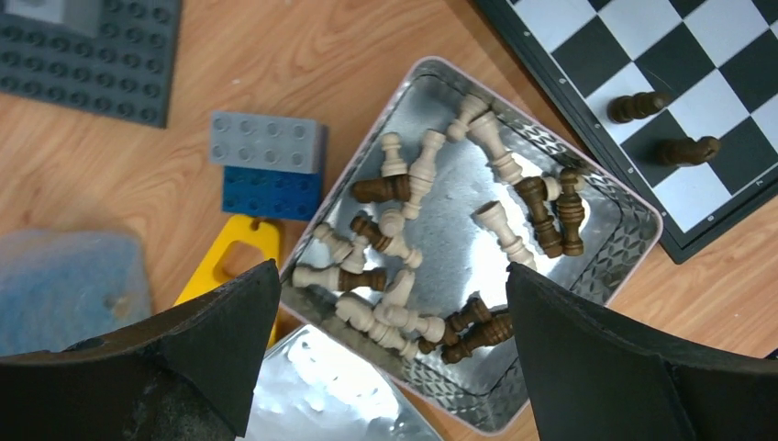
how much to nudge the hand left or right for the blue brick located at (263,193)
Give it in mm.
Left: 85 mm.
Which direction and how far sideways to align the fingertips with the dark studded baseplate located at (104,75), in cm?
Left: 19.5 cm.
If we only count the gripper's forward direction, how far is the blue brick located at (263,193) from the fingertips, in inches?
3.8 in.
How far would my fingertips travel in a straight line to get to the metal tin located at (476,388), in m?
0.183 m.
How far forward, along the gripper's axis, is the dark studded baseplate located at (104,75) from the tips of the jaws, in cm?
16.2 cm.
